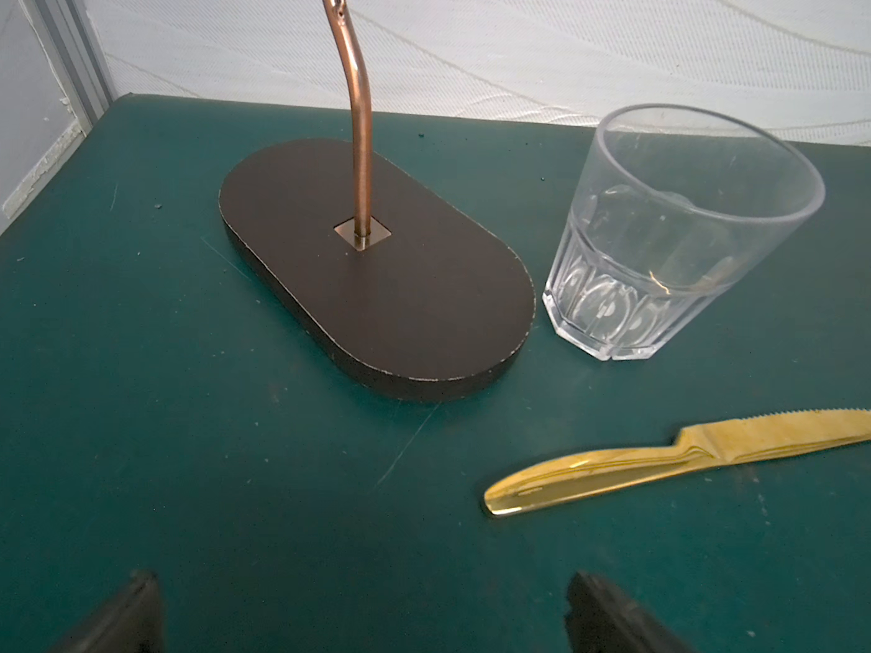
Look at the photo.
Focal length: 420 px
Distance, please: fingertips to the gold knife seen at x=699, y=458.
0.171 m.
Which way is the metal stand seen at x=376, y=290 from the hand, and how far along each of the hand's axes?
0.001 m right, 0.023 m up and 0.147 m forward.
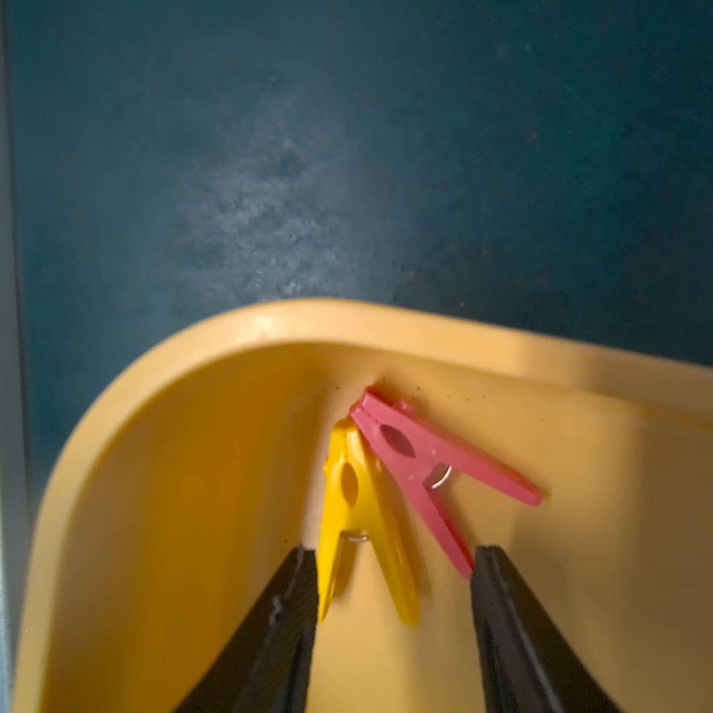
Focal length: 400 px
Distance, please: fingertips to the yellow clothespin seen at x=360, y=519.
0.033 m.
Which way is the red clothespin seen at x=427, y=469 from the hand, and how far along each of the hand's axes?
0.011 m right, 0.003 m up and 0.034 m forward.
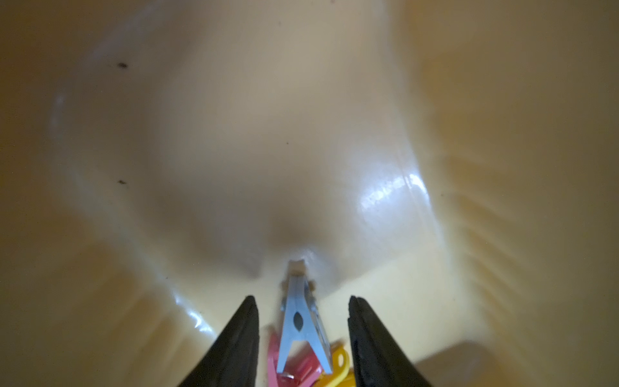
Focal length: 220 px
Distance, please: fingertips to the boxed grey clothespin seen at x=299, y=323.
0.015 m.
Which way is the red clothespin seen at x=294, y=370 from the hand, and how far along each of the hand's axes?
0.007 m left, 0.053 m down and 0.004 m forward.
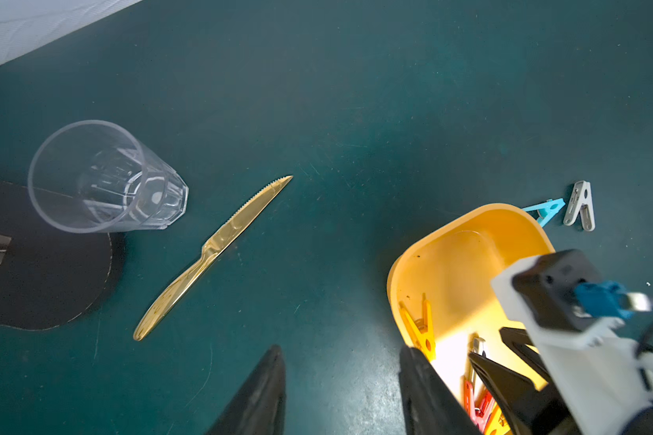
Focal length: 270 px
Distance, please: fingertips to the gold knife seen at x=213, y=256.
0.236 m.
